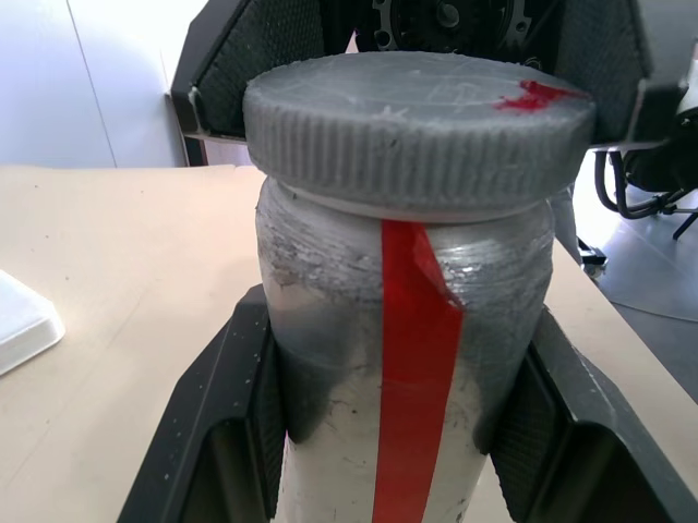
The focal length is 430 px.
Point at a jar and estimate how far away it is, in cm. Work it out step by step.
Pixel: (406, 361)
Endpoints: (264, 287), (545, 287)
Size in the image = 545 − 264 = 281 px
Real size ≈ 4.1 cm
Distance from the camera = focal length × real size ÷ size in the image = 430 × 4.1 ÷ 281 = 6.3 cm
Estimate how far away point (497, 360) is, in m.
0.061
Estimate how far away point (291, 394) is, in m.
0.071
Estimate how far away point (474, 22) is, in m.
0.101
